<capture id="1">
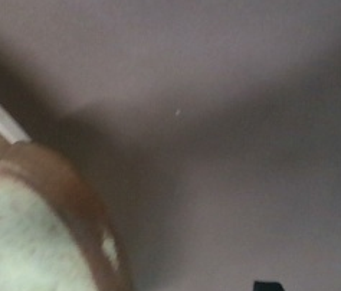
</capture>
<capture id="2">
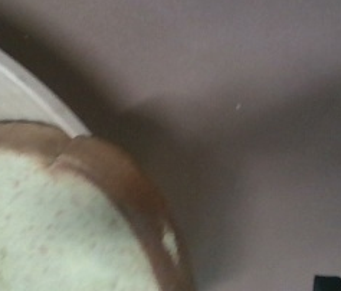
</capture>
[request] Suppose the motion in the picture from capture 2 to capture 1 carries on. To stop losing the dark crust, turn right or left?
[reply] Left.
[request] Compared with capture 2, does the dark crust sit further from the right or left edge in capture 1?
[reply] Right.
